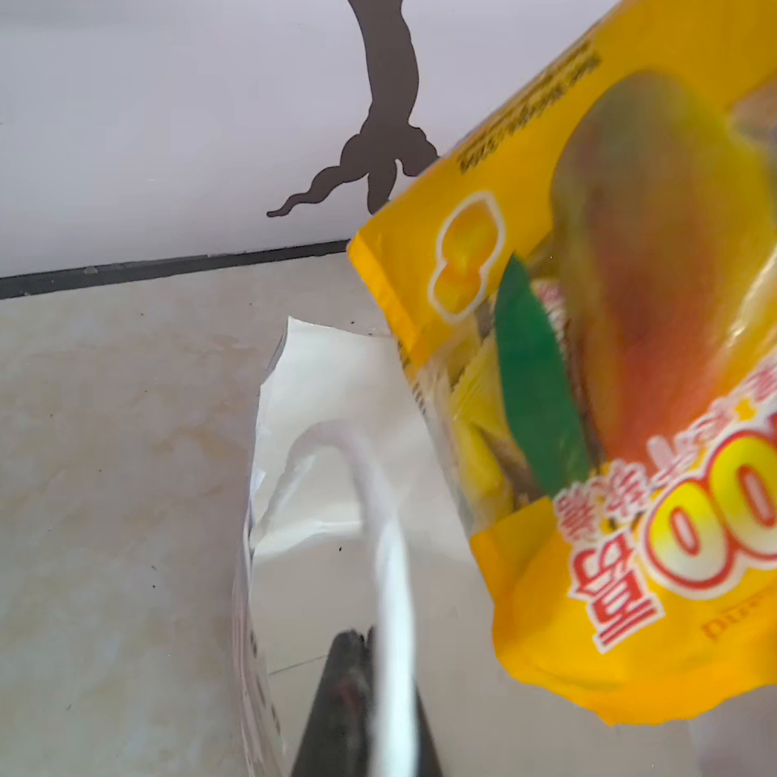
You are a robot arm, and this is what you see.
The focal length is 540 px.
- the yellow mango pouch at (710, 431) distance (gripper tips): 3 inches.
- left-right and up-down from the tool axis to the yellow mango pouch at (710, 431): 3 inches to the right, 1 inch up.
